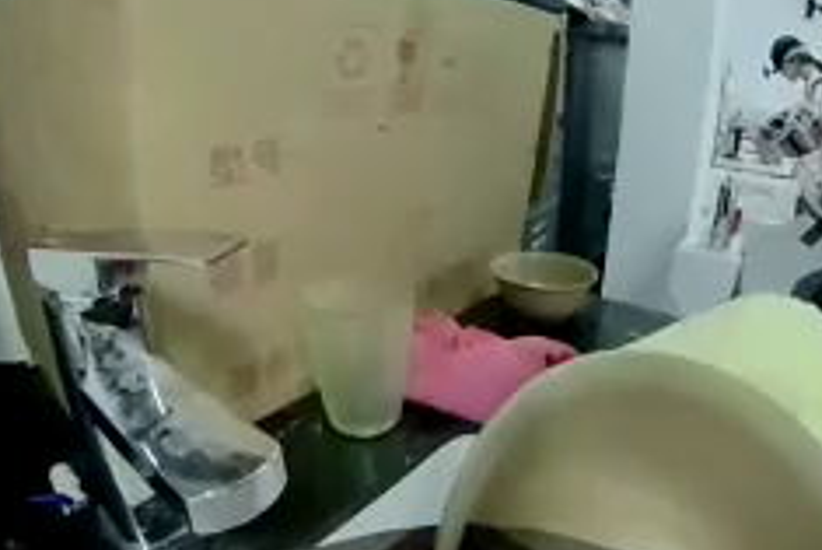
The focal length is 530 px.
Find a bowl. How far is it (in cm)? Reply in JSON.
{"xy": [543, 292], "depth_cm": 52.1}
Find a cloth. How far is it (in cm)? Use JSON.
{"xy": [466, 373], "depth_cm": 38.4}
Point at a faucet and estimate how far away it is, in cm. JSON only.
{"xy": [176, 467], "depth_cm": 16.2}
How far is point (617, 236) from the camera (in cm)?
158.1
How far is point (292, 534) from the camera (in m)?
0.27
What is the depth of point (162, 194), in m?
0.29
